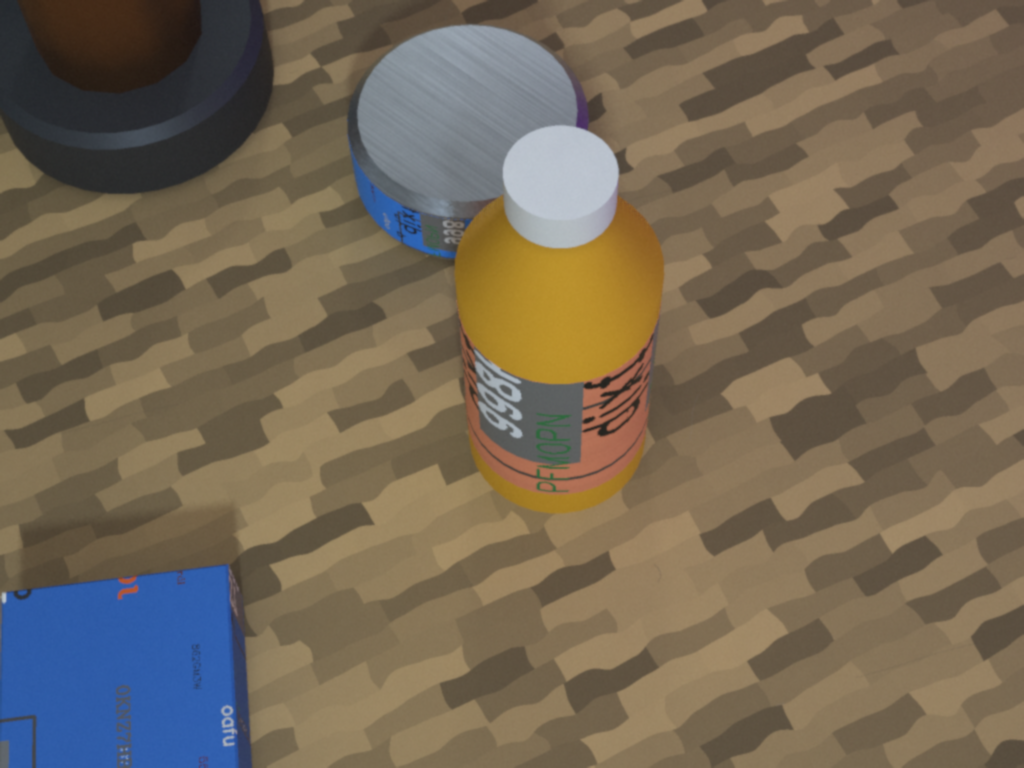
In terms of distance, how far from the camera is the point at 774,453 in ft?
1.84

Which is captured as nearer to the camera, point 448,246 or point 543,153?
point 543,153

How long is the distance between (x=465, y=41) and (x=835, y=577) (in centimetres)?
22.9

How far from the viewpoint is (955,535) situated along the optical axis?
0.55 m

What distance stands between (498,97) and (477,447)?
0.426 feet

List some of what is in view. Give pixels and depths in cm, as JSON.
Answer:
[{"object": "can", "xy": [451, 126], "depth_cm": 58.6}]

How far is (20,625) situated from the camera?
1.661 feet

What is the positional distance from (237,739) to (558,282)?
0.17 m

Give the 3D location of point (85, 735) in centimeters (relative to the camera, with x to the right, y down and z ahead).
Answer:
(-12.4, 10.2, 49.0)

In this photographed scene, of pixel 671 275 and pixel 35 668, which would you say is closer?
pixel 35 668

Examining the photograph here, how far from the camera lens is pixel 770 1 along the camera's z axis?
65.5 centimetres

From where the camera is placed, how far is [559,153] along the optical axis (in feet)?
1.44

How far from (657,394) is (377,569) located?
113 millimetres

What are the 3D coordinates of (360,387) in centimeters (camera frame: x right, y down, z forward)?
(-5.2, 0.1, 57.7)

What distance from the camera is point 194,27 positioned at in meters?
0.60

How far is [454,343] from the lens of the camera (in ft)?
1.92

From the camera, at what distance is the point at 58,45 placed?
577mm

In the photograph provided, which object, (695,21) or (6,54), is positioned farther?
(695,21)
